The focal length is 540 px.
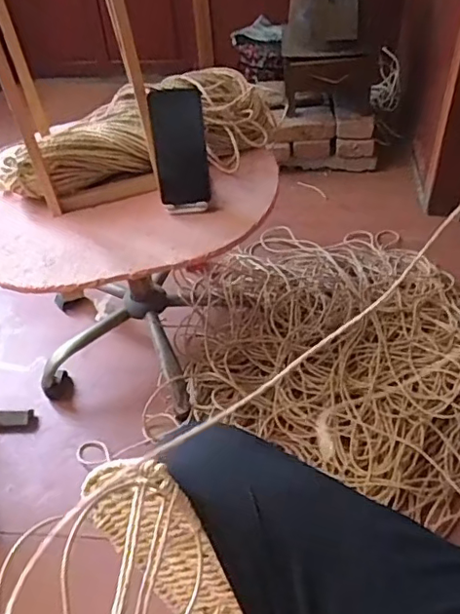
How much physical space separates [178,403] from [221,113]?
1.703ft

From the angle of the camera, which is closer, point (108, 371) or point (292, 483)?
point (292, 483)

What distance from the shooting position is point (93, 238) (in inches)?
31.66

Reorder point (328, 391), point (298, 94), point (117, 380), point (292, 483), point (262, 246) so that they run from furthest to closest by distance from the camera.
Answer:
point (298, 94) > point (262, 246) > point (117, 380) > point (328, 391) > point (292, 483)

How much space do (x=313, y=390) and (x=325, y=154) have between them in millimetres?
820

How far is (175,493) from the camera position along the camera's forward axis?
16.82 inches

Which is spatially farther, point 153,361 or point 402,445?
point 153,361

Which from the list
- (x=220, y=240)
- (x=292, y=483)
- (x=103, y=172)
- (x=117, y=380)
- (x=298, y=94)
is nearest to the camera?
(x=292, y=483)

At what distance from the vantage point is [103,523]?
48.8 centimetres

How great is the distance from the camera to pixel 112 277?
0.73 metres

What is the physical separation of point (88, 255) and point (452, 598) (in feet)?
1.95

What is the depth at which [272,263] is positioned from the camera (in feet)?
4.17

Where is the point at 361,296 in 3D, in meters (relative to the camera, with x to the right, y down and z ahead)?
(0.274, -0.022, 1.121)

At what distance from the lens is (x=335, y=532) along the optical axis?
17.01 inches

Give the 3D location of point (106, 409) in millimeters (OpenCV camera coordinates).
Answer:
(-239, 200, 1080)

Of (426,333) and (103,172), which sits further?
(426,333)

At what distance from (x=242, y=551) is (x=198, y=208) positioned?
529 mm

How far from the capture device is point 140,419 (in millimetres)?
1044

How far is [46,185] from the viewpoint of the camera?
830mm

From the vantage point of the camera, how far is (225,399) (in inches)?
40.86

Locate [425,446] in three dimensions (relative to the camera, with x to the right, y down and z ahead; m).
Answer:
(0.341, 0.243, 0.937)

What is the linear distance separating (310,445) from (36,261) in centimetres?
54.9

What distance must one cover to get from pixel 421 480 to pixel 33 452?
690 millimetres
